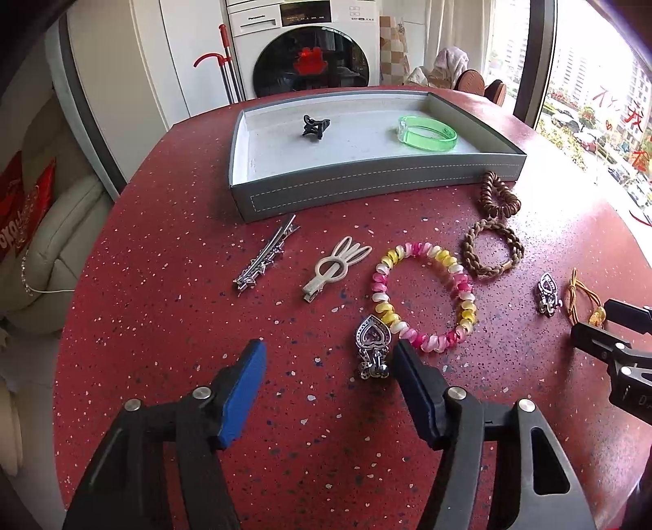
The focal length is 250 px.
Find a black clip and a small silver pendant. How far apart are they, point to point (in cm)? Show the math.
Black clip: pixel (313, 126), depth ~ 24.4 cm
Small silver pendant: pixel (372, 335), depth ~ 12.6 cm
Offset in the image plane ~ 20.3 cm
Depth offset = 24.4 - 12.6 = 11.8 cm
Straight-line distance = sqrt(offset in the image plane**2 + depth offset**2) = sqrt(20.3**2 + 11.8**2) = 23.5 cm
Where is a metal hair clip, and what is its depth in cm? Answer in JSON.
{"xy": [263, 260], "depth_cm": 15.7}
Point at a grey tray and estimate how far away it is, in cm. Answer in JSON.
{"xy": [272, 149], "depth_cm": 24.9}
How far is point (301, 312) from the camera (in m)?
0.141
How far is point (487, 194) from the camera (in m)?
0.176
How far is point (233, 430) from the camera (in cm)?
6.8
